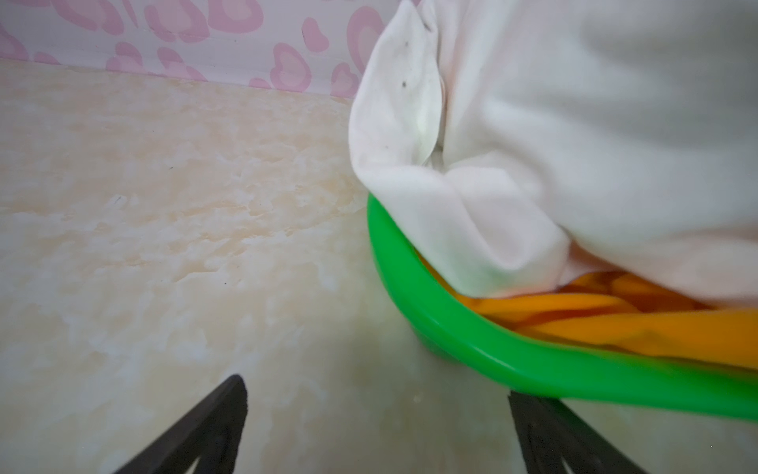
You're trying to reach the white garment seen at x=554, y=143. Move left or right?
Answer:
right
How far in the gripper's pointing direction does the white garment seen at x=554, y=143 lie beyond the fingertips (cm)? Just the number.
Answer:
3.4
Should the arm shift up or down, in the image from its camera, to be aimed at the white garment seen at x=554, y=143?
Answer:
up
